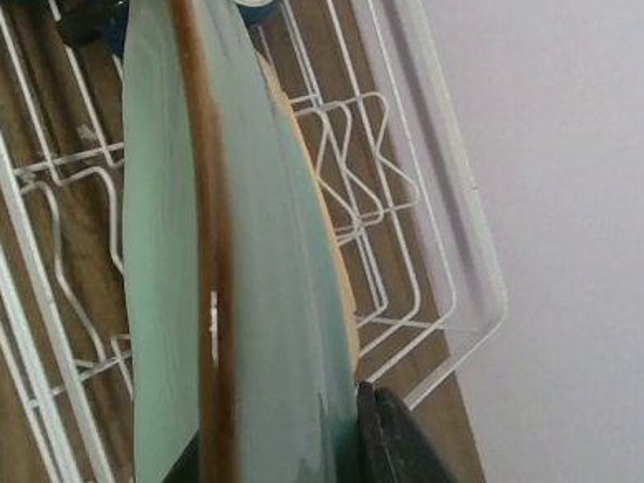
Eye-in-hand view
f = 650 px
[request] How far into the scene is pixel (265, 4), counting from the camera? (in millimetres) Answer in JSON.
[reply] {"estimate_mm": 334}
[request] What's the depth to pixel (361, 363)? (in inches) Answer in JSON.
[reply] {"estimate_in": 20.3}
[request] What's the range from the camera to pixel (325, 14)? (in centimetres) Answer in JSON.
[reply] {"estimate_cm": 53.1}
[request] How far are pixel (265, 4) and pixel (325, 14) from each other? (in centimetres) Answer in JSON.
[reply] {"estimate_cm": 21.1}
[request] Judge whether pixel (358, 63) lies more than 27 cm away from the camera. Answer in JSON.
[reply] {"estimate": true}
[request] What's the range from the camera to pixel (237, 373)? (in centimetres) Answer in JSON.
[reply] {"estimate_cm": 6.4}
